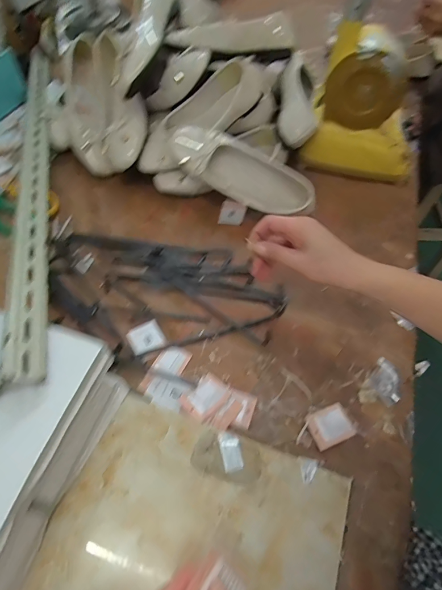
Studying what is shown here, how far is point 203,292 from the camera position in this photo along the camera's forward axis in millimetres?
532

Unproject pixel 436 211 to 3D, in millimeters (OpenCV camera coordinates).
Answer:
(737, -287, 1258)

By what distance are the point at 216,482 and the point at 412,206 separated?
58.9 cm

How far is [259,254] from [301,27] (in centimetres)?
105.9

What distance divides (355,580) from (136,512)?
0.22m

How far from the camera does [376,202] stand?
672 millimetres

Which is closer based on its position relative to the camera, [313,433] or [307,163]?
[313,433]

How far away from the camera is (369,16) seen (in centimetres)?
99.9

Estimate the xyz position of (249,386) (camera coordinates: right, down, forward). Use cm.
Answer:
(3.4, 11.2, 45.0)

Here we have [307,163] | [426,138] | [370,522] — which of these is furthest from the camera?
[426,138]

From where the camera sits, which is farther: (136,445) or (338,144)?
(338,144)

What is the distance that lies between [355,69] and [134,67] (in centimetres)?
32.8

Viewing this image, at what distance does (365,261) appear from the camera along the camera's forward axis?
0.41 meters

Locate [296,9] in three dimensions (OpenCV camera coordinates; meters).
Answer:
(0.229, -0.859, 1.107)

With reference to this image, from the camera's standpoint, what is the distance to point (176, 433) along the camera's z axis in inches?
16.07

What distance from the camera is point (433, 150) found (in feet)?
3.12

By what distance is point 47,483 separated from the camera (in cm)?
33.3

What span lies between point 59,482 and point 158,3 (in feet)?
2.16

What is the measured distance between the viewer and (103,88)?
629mm

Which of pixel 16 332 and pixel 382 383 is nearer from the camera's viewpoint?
pixel 16 332

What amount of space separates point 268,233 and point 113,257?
0.842 ft

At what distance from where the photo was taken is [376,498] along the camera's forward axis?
15.33 inches

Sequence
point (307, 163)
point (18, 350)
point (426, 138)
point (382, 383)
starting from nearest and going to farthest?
point (18, 350)
point (382, 383)
point (307, 163)
point (426, 138)
